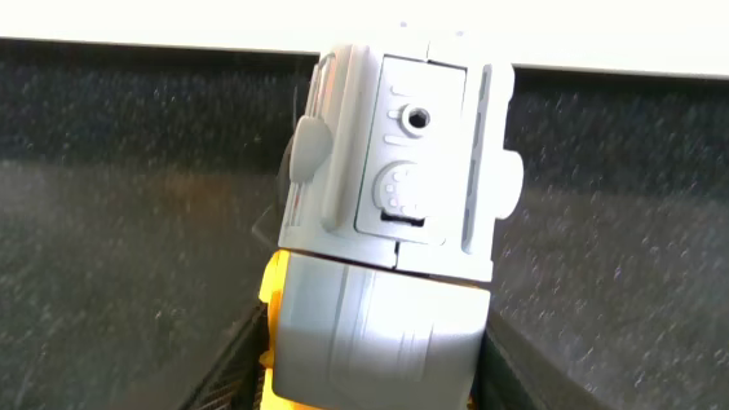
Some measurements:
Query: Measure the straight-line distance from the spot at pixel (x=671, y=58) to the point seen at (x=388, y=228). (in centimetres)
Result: My estimate is 17.5 centimetres.
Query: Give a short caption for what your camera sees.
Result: Grey plastic object above a dark speckled surface
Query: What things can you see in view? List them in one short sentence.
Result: I can see a grey plastic object with molded details, a bit of yellow, some dark parts at the bottom, a dark speckled surface and a bright white strip.
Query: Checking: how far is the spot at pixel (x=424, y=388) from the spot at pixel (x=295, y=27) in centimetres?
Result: That's roughly 15.3 centimetres.
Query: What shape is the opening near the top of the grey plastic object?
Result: Round
